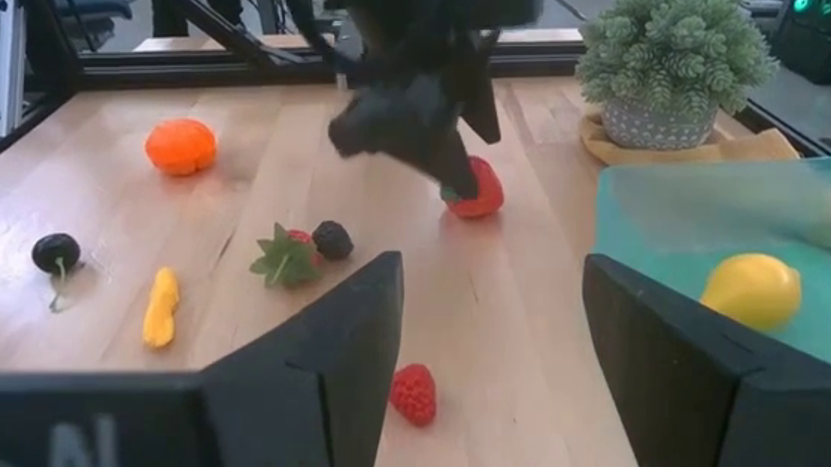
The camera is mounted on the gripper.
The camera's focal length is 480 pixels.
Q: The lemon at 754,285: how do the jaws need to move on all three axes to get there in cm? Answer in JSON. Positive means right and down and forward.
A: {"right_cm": 15.2, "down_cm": 7.8, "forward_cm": 13.0}
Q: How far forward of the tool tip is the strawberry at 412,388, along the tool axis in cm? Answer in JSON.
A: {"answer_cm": 8.7}
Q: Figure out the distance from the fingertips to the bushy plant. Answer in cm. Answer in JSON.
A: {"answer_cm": 31.4}
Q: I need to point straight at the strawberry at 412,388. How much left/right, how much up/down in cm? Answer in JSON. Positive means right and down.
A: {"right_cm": -3.0, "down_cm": 10.8}
